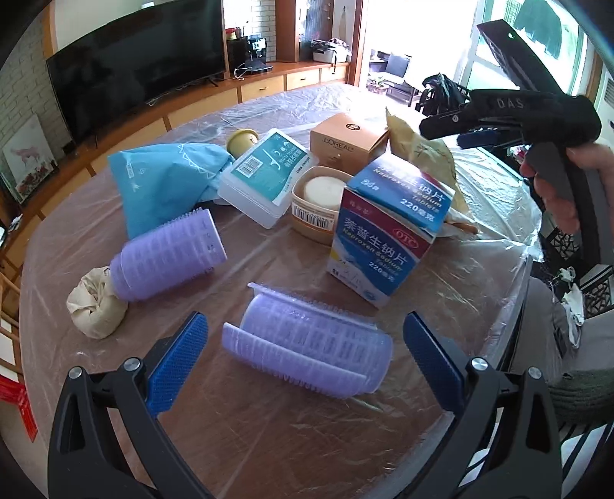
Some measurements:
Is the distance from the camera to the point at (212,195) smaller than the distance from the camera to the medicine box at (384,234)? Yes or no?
no
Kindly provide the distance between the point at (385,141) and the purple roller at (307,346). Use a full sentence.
The point at (385,141) and the purple roller at (307,346) sit about 179 mm from each other.
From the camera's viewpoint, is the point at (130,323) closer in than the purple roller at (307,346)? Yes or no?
no
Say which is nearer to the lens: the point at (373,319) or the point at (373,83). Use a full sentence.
Between the point at (373,319) and the point at (373,83), the lens is nearest to the point at (373,319).
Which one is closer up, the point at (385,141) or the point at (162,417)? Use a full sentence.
In the comparison between the point at (385,141) and the point at (162,417), the closer to the camera is the point at (162,417).
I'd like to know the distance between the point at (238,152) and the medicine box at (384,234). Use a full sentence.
The distance from the point at (238,152) to the medicine box at (384,234) is 169 mm.
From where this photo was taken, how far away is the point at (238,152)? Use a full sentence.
Along the camera's viewing axis, the point at (238,152) is 207 mm out.
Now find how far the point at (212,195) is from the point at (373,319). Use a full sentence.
The 3D distance between the point at (373,319) and the point at (212,195) comes to 151 mm.
